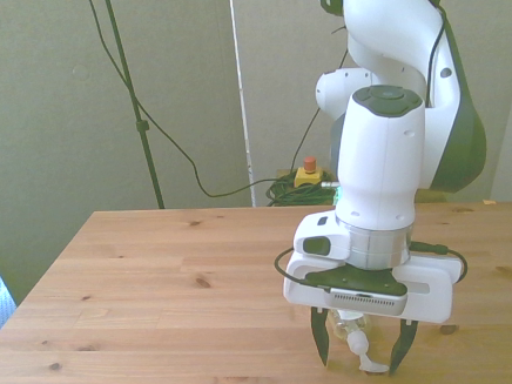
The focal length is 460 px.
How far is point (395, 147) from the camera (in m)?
0.436
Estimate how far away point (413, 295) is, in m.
0.528
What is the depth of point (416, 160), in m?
0.451
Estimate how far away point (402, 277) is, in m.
0.524
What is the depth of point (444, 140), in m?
0.513
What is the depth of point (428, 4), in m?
0.598
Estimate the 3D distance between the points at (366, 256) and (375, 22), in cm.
32.9
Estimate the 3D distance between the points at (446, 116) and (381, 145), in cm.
13.6
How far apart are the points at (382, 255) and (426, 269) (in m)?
0.060
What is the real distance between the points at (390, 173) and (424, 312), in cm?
18.3
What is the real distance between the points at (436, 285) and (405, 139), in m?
0.176
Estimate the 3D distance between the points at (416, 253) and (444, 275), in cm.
3.9
